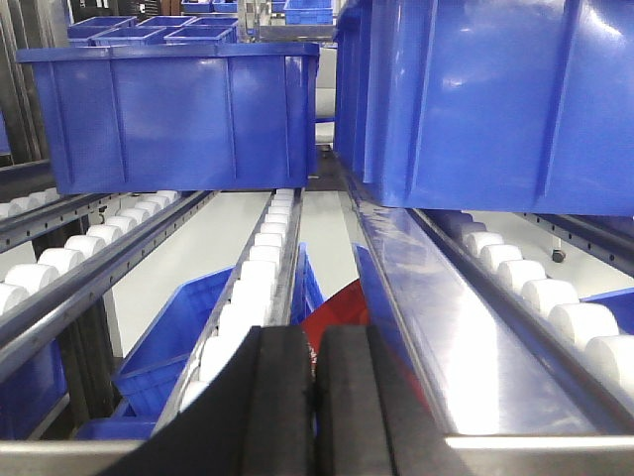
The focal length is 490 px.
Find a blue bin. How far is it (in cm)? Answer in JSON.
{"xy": [221, 119], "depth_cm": 58.6}
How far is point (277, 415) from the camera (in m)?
0.077
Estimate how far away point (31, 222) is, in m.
0.521
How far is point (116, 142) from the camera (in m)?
0.592
